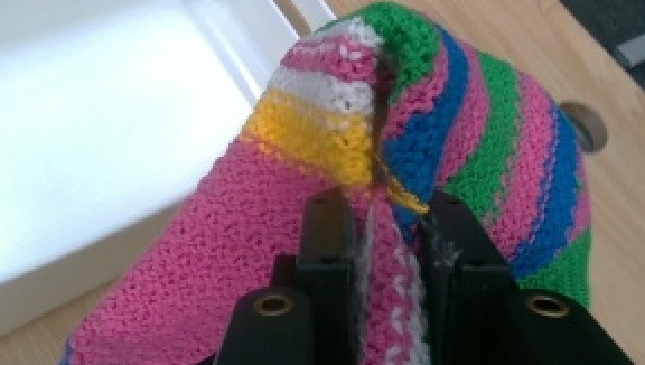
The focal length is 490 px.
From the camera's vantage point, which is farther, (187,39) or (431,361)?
(187,39)

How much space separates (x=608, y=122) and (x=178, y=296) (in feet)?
1.353

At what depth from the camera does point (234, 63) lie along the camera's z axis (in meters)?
0.362

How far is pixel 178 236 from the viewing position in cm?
11.1

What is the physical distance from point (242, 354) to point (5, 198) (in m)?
0.295

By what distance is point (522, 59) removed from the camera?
16.49 inches

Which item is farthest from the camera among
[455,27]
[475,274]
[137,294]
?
[455,27]

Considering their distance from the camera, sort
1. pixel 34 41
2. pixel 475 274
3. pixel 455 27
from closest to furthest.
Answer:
pixel 475 274
pixel 34 41
pixel 455 27

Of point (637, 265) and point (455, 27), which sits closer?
point (637, 265)

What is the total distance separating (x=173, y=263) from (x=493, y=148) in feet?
0.262

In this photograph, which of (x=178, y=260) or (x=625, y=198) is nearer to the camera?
(x=178, y=260)

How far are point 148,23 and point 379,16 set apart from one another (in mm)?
307

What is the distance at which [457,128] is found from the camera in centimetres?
10.9

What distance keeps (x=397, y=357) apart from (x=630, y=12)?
1.667 m

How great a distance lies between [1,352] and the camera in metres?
0.259

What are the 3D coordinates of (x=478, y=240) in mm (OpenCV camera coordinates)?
(26, 10, 80)

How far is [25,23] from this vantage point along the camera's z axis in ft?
1.077

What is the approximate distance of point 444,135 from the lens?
0.334 ft

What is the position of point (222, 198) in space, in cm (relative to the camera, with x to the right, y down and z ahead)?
(-2.3, 0.4, 11.6)

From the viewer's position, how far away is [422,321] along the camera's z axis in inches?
3.27

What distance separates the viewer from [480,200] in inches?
4.37

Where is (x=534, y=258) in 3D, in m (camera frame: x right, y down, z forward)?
(0.049, 0.018, 0.111)

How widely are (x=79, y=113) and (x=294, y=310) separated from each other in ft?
1.007
